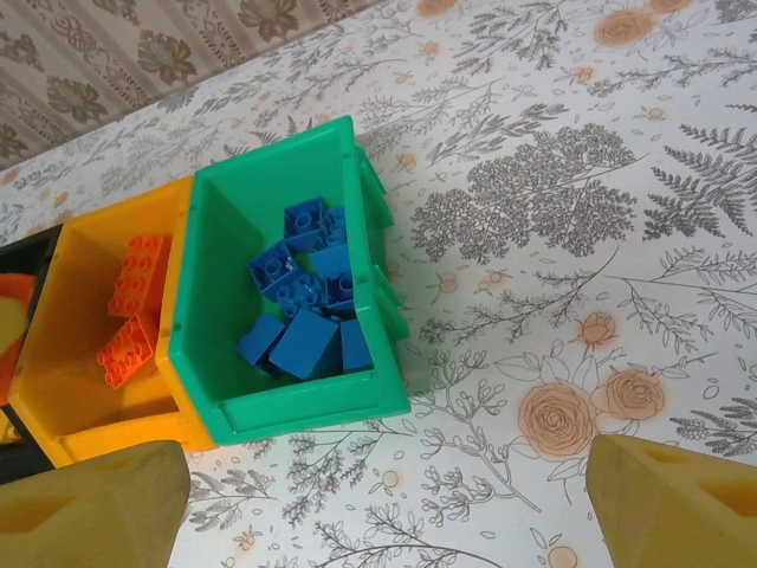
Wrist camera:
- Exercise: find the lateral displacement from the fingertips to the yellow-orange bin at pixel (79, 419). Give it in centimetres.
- Left 20.7 centimetres.
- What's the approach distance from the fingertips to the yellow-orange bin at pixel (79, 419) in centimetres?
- 17.7 centimetres.
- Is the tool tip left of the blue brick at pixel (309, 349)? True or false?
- False.
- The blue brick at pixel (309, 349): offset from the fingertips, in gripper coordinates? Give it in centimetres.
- Left 4.3 centimetres, down 8.1 centimetres, forward 16.5 centimetres.
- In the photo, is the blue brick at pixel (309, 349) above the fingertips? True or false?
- True.
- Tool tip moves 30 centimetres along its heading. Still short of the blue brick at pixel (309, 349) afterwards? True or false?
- False.
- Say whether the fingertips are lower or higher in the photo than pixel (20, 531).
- Higher.
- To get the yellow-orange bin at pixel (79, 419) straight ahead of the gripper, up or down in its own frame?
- Down.
